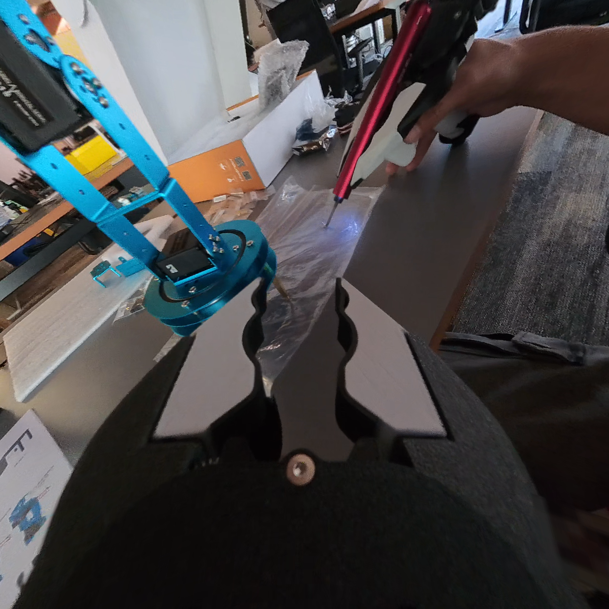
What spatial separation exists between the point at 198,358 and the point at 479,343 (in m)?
0.352

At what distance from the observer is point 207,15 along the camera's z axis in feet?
1.827

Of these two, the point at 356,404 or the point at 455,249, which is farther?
the point at 455,249

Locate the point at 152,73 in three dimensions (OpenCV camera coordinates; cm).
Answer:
(-29.6, -44.8, 49.6)

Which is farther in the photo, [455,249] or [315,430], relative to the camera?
[455,249]

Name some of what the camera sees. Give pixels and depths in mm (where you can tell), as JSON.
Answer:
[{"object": "screwdriver", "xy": [381, 109], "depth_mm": 250}, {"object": "clear plastic bag", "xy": [313, 237]}, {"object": "blue metal robot-arm assembly", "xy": [211, 280], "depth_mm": 205}]

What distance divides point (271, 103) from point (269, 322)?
53.3cm

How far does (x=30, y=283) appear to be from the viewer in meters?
3.454

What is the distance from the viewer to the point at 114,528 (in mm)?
44

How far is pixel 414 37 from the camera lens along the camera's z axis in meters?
0.222

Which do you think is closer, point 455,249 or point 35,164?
point 35,164

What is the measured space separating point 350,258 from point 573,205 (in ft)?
4.648

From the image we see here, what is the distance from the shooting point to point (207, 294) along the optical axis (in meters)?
0.195

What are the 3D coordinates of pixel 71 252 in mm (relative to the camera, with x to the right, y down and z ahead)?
(-3273, -732, 3585)

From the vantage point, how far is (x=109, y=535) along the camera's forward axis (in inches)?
1.69

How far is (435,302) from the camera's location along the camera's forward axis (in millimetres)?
203

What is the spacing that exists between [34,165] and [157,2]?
1.894 feet

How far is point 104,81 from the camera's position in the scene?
422 millimetres
